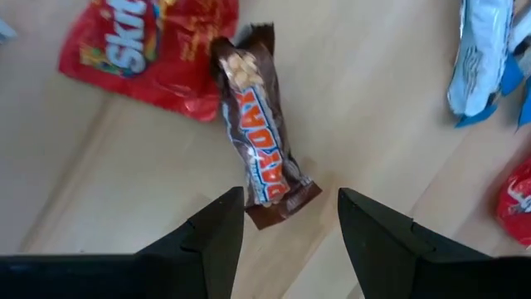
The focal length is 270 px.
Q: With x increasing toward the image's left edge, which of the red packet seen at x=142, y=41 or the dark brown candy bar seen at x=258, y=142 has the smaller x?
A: the dark brown candy bar
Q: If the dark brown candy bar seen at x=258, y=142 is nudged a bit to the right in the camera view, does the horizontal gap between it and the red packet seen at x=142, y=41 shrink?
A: no
